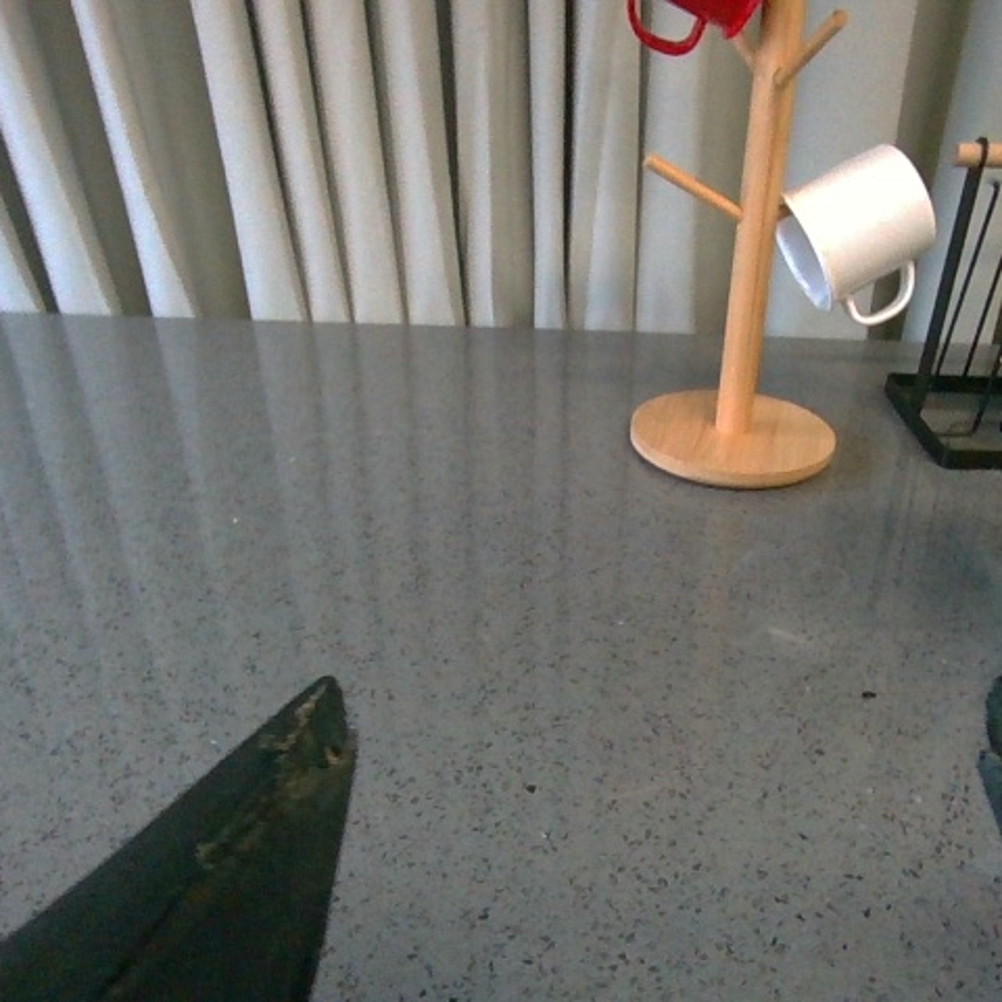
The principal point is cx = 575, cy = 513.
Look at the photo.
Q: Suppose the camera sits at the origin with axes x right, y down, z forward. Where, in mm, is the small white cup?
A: 150, -151, 441
